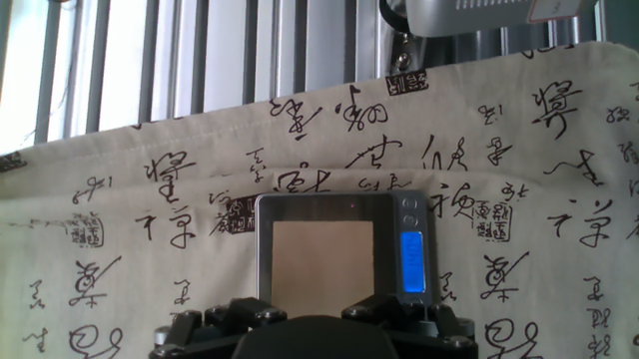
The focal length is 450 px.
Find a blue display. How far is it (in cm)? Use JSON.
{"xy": [411, 237], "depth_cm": 32.6}
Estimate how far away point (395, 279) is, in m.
0.321
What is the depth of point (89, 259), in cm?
33.3
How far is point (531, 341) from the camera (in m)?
0.326
